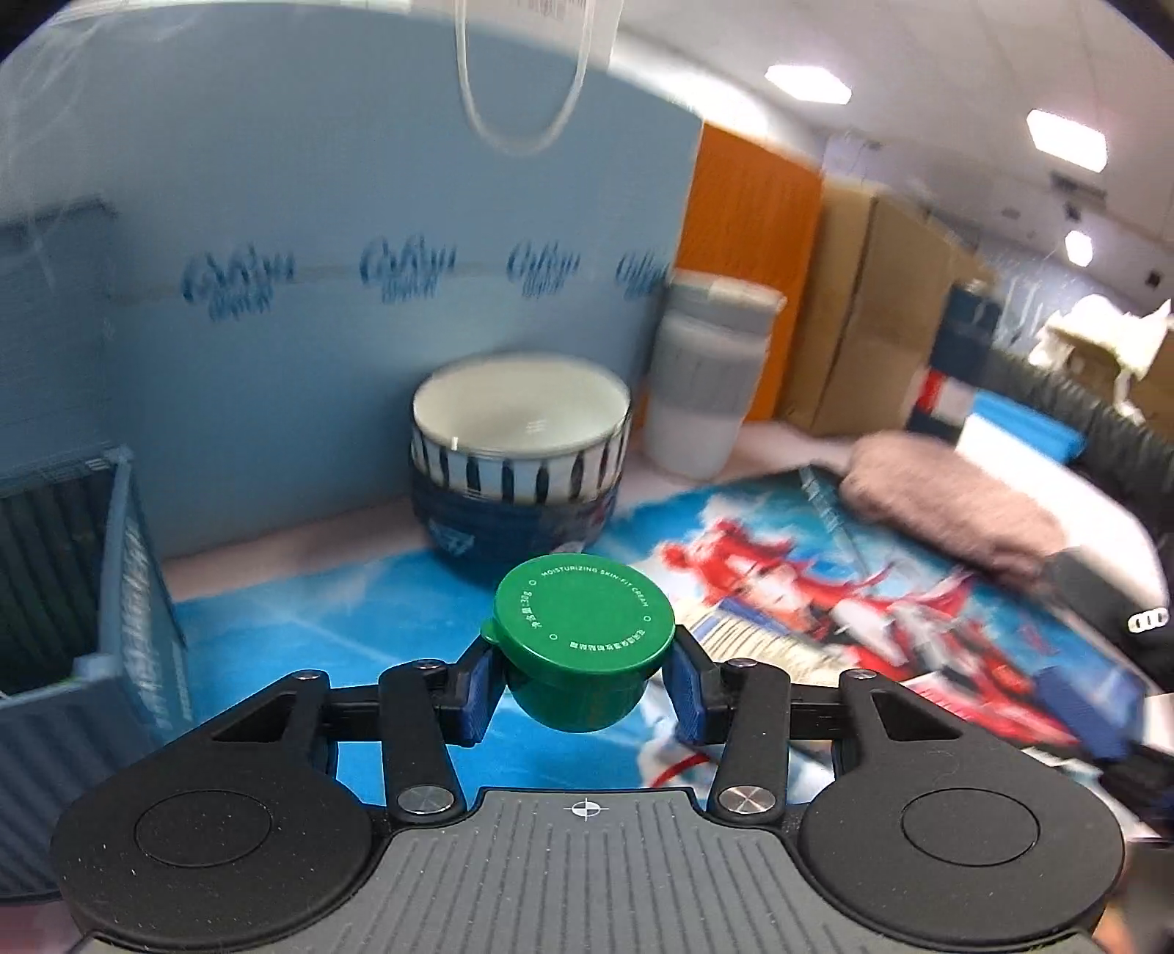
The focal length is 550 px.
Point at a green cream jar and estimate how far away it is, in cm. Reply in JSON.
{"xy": [582, 624], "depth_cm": 12.1}
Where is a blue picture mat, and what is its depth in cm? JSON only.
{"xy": [307, 608], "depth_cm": 22.7}
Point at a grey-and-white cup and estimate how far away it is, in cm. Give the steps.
Pixel: (704, 381)
Opposite edges: (649, 363), (755, 390)
Apparent size = √((755 − 649)² + (390 − 363)²) = 109 px
Real size ≈ 7.9 cm
Depth = focal length × real size ÷ apparent size = 550 × 7.9 ÷ 109 = 39.9 cm
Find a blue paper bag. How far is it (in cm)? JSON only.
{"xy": [365, 220], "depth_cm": 21.9}
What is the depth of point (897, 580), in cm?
33.7
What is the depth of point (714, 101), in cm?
393.4
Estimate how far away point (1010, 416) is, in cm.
94.2
